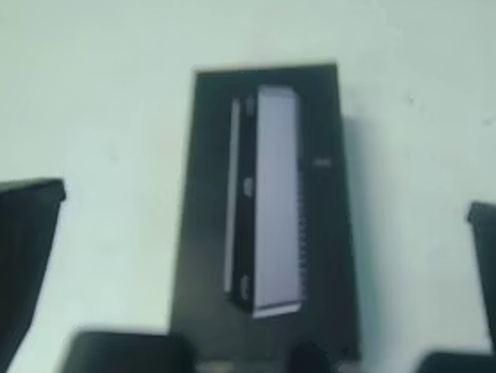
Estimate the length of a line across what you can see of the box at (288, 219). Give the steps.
Real size ≈ 5.5 cm
Edge pixels: (181, 227), (349, 216)
Apparent size = √((349 - 181)² + (227 - 216)²) = 168 px
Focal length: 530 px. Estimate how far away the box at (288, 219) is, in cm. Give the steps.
Depth = focal length × real size / apparent size = 530 × 5.5 / 168 = 17.4 cm
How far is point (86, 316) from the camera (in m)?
0.186
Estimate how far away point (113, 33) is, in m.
0.257
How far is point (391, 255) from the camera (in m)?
0.182
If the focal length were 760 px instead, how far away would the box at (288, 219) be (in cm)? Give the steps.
Depth = focal length × real size / apparent size = 760 × 5.5 / 168 = 24.9 cm
